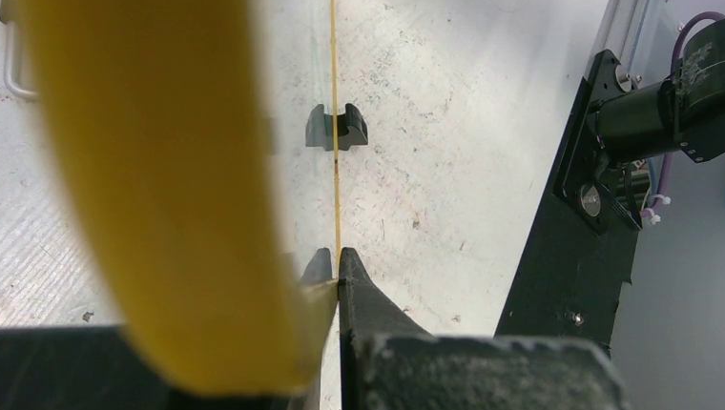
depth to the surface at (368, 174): 10.2 in
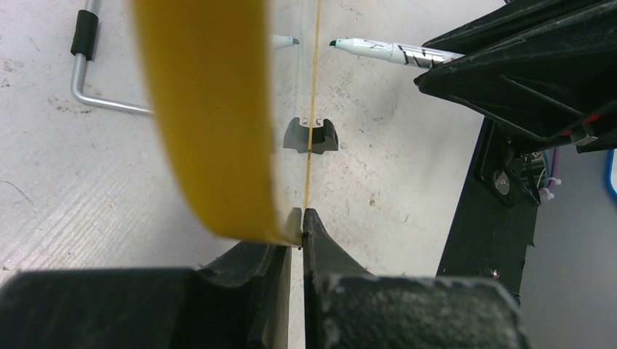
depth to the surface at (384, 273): 10.4 in
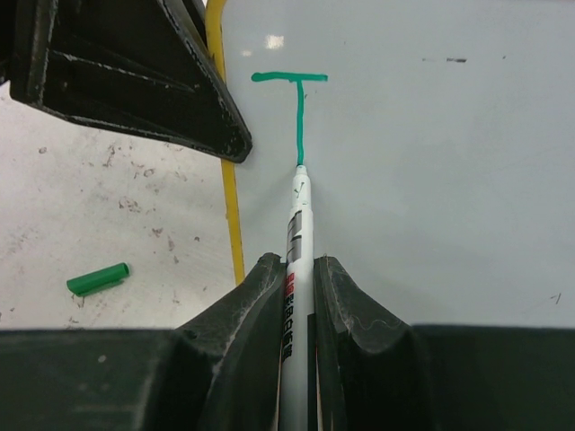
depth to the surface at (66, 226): 12.6 in
